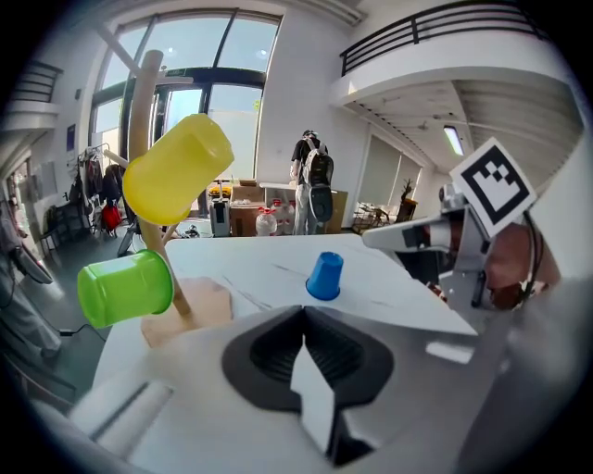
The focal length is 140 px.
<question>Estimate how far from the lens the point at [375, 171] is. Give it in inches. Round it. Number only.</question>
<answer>122</answer>
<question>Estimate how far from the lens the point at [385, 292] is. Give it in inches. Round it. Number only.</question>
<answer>11</answer>
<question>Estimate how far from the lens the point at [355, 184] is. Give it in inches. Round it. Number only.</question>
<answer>117</answer>
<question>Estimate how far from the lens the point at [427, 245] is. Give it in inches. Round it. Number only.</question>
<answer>5</answer>
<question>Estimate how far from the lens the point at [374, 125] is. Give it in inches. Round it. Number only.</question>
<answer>95</answer>
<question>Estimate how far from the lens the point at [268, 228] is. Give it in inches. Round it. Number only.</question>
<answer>63</answer>
